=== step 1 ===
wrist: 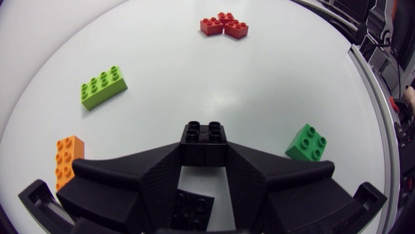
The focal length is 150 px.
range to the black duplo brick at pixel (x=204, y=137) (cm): 10.5
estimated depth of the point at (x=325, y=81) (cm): 18.5
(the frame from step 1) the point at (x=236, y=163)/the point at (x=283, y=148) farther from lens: point at (x=283, y=148)
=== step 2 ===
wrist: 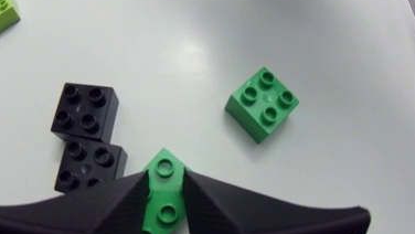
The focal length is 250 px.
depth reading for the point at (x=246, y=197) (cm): 6.5
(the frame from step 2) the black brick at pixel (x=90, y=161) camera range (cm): 11.7
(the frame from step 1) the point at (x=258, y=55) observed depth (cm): 20.7
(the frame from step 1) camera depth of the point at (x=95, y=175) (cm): 3.5
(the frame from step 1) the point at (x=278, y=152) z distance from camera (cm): 12.9
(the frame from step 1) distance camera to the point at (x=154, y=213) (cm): 4.5
